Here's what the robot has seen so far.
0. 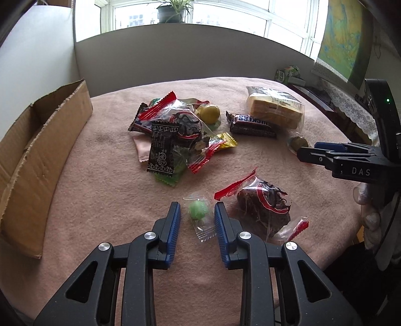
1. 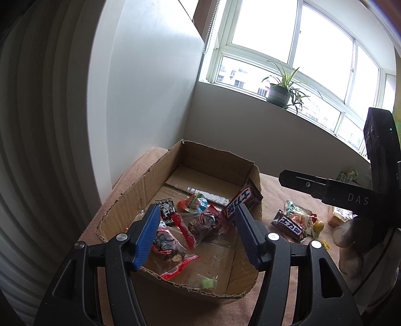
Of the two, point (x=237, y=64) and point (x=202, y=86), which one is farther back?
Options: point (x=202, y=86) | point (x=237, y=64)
point (x=237, y=64)
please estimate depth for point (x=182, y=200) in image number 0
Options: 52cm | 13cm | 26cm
13cm
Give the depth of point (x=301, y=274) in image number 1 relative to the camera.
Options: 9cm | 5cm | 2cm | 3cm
5cm
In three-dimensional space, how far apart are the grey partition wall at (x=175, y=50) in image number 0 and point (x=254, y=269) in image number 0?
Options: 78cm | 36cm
78cm
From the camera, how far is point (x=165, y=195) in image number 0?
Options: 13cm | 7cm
13cm
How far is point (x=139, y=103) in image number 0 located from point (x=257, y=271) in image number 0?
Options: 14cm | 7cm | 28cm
28cm
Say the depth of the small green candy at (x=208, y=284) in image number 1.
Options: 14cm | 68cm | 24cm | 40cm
14cm
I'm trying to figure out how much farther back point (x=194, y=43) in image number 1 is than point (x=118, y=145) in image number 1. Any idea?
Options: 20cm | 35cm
20cm
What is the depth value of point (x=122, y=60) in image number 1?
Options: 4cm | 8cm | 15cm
15cm
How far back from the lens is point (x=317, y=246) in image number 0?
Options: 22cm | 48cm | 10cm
10cm
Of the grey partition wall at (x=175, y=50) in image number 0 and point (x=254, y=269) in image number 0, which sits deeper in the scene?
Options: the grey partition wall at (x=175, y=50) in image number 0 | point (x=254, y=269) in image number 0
the grey partition wall at (x=175, y=50) in image number 0
